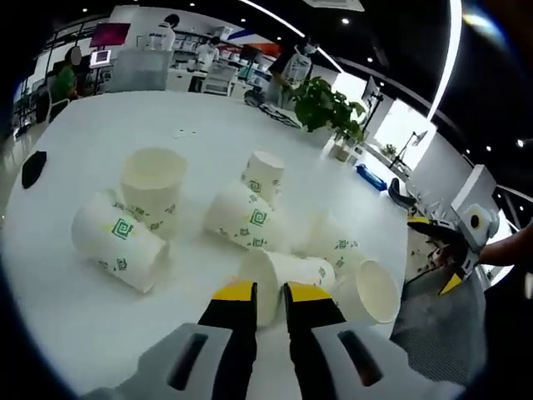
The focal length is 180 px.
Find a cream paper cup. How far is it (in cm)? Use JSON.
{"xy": [261, 175], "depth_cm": 23.1}
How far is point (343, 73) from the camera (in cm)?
474.6
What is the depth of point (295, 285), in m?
0.101
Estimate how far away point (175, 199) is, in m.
0.157
